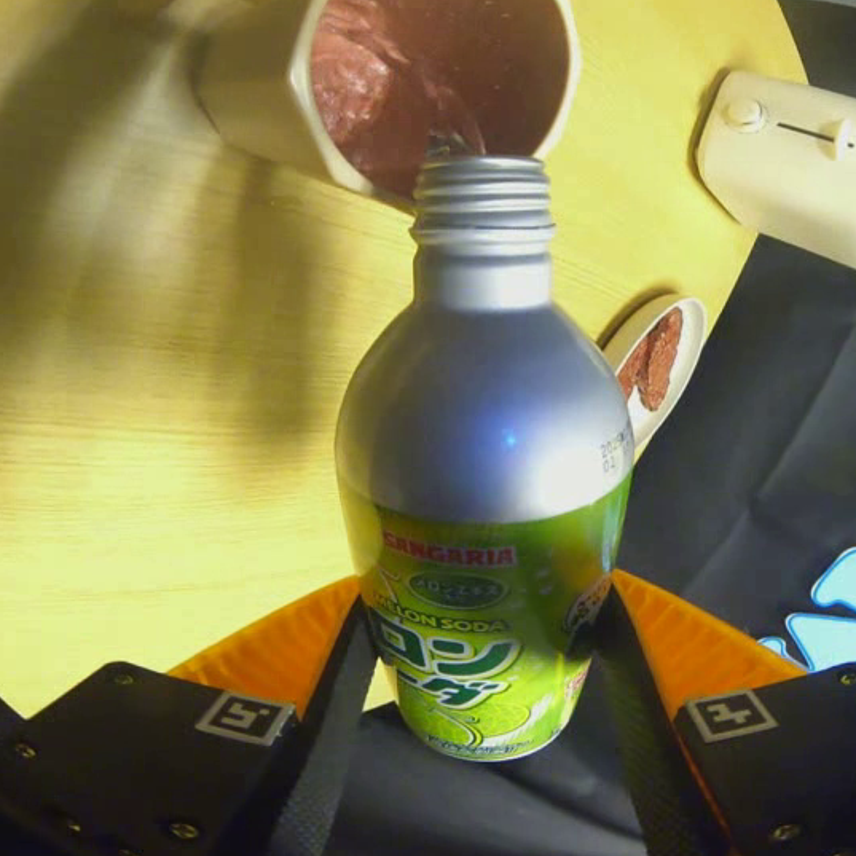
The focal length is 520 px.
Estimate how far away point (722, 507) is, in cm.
65.0
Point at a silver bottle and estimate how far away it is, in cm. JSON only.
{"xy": [485, 421], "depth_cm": 8.6}
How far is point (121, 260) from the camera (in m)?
0.173
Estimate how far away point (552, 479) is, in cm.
8.8
